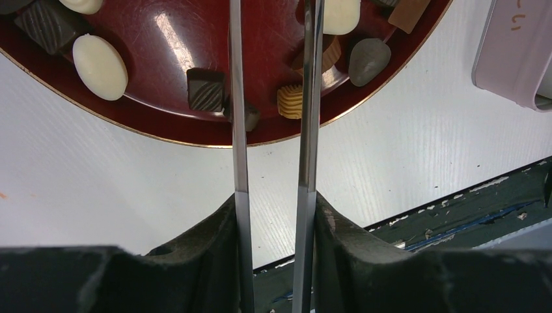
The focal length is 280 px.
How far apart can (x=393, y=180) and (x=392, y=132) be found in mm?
60

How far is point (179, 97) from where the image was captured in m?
0.208

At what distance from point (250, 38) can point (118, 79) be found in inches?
3.57

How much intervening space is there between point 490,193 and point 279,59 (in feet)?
1.009

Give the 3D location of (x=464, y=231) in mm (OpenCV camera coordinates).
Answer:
(239, 96, 362)

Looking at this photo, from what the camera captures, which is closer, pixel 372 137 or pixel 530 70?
pixel 530 70

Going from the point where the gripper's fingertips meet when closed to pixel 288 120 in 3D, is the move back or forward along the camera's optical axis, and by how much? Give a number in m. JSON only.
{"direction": "forward", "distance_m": 0.073}

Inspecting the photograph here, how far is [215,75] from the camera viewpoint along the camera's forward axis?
197 millimetres

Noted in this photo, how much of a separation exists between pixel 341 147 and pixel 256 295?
226mm

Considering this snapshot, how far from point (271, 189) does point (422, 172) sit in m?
0.162

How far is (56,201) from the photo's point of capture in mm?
240

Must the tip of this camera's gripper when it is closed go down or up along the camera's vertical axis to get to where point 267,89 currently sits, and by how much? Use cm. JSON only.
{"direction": "up", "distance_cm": 7.1}

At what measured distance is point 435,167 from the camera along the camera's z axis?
29.7 centimetres

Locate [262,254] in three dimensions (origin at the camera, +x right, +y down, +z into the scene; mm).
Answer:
(-21, 112, 323)

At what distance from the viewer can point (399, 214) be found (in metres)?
0.328

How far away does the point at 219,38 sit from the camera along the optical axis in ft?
0.630

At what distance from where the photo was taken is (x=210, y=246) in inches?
2.94

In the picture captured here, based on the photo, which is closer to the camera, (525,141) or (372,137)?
(372,137)

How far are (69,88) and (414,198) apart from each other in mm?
330

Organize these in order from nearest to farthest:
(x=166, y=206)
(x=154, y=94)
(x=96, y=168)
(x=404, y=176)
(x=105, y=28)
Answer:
(x=105, y=28) → (x=154, y=94) → (x=96, y=168) → (x=166, y=206) → (x=404, y=176)

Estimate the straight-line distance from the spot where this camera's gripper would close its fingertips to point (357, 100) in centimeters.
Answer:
10.4

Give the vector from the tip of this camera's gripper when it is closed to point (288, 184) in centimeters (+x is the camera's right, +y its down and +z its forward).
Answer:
(0.9, 0.7, 12.5)

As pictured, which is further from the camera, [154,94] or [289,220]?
[289,220]

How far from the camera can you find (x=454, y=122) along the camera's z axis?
26.9 centimetres

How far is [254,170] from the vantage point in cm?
25.8

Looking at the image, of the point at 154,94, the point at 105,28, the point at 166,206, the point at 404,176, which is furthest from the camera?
the point at 404,176

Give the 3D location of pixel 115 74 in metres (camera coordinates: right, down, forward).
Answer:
(-0.104, -0.053, 0.177)
